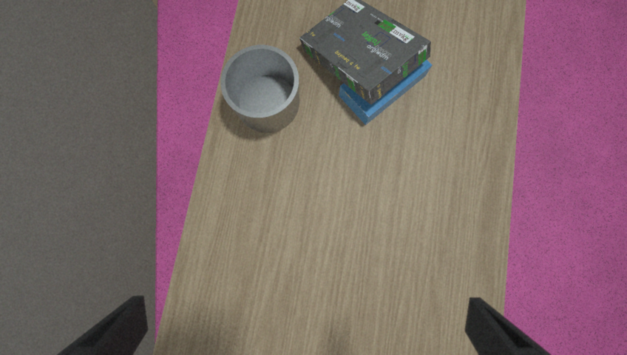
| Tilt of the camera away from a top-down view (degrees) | 11° |
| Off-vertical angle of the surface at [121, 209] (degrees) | 0° |
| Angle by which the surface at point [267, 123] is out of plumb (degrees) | 3° |
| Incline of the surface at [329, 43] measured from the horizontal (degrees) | 20° |
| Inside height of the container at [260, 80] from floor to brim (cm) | 4.0 cm |
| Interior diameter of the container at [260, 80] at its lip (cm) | 5.4 cm |
